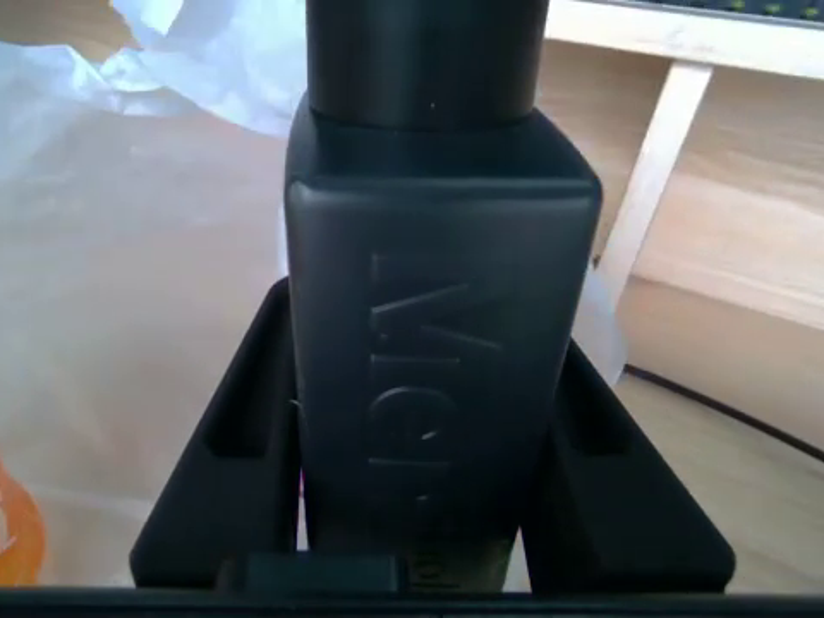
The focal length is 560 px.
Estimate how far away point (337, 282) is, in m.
0.063
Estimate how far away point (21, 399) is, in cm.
23.2
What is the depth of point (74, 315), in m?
0.265
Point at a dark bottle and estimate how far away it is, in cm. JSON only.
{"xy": [442, 187], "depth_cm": 5.9}
